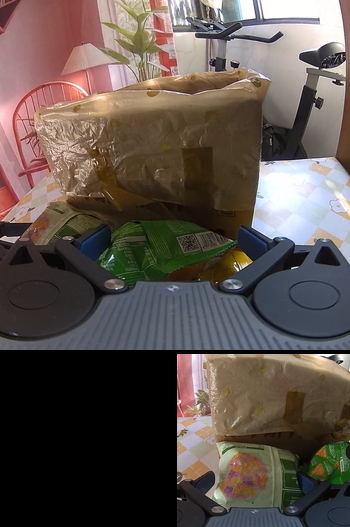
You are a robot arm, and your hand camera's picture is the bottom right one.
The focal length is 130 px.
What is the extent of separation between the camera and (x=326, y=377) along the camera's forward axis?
0.15 metres

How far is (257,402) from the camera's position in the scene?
16.5 centimetres

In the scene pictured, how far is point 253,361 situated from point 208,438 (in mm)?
261

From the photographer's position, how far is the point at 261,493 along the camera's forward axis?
0.355 ft

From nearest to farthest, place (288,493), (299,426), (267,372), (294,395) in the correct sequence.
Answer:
(288,493) < (267,372) < (294,395) < (299,426)

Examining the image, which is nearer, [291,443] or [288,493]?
[288,493]

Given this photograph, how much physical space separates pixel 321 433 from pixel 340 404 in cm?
6.6

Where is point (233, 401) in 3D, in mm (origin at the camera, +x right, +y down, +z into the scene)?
(-39, -52, 160)

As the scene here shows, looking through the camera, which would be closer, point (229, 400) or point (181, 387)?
point (229, 400)

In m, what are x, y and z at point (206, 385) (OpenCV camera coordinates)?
(-0.395, -0.390, 0.774)

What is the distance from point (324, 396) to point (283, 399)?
67 millimetres

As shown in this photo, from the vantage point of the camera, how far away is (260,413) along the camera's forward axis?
0.17 m

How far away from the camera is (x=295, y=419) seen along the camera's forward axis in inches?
7.54

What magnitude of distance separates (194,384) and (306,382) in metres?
0.79

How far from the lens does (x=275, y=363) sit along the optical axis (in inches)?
5.27

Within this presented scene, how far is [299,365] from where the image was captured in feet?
0.44

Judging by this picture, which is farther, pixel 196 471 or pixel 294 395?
pixel 196 471

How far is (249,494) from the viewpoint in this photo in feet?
0.35

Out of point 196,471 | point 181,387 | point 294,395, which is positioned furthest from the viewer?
point 181,387

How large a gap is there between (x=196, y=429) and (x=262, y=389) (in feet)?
0.97

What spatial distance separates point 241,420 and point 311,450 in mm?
157

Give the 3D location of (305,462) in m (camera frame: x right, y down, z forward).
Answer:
(0.092, 0.049, 0.266)

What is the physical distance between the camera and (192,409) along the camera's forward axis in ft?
2.48
